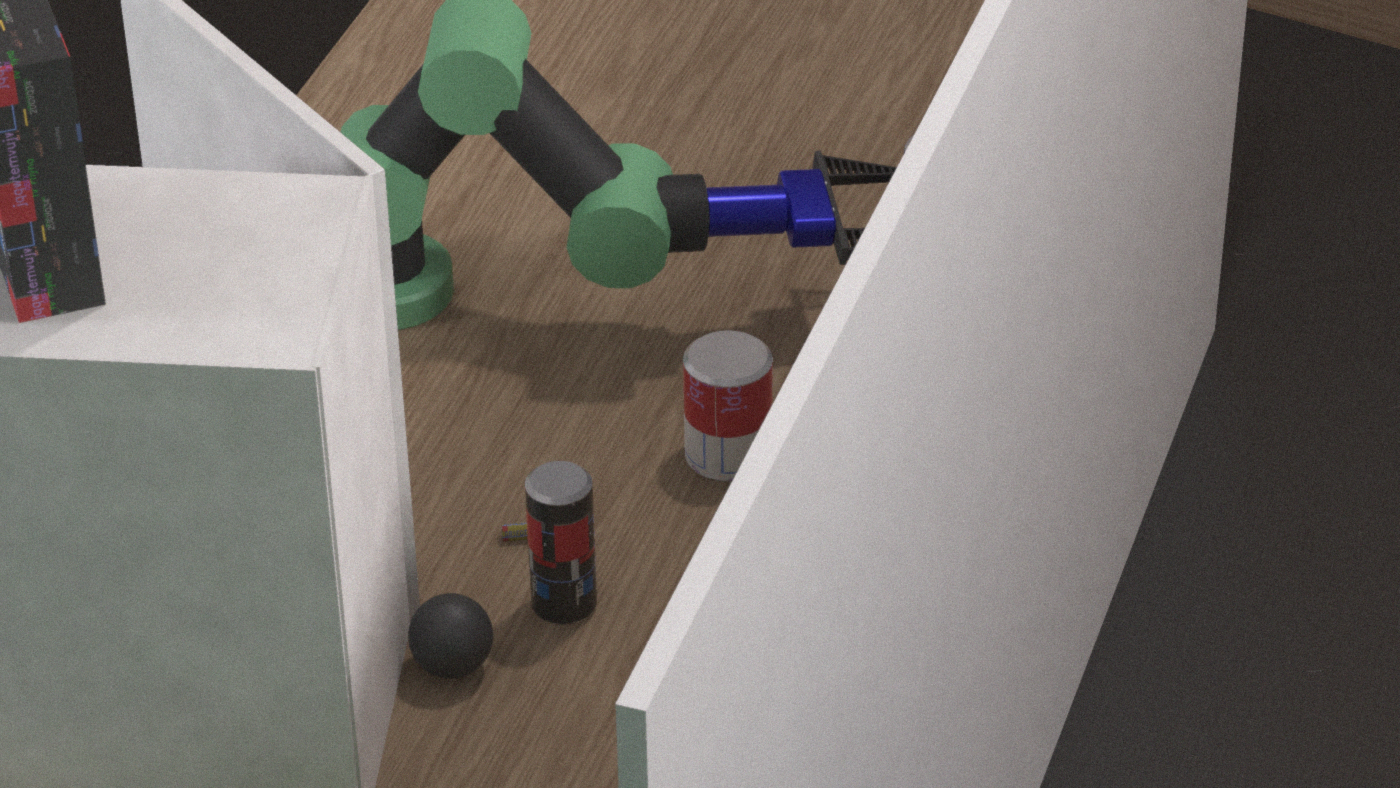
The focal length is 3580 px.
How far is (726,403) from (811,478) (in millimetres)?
442

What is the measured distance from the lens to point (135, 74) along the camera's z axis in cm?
288.1

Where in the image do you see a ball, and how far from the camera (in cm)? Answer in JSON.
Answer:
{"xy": [450, 635], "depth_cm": 277.9}

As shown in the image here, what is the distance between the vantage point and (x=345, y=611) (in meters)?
2.56

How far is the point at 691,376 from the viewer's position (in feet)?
9.68

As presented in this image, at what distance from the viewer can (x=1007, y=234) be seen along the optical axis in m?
3.02

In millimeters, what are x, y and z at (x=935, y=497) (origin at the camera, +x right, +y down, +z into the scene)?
(194, 85, 2950)

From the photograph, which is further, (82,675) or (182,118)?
(182,118)

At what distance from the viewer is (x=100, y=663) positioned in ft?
8.54

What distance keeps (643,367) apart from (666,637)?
0.88 m

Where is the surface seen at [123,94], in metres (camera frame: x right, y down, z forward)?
(-0.782, -0.406, 4.850)

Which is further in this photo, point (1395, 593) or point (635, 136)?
point (1395, 593)

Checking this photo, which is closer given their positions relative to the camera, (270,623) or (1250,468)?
(270,623)

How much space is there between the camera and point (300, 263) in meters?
2.51

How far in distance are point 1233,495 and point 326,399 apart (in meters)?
1.94

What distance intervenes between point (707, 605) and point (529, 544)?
0.55m

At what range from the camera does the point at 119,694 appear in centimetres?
262.2

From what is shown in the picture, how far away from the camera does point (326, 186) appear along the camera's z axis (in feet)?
8.47
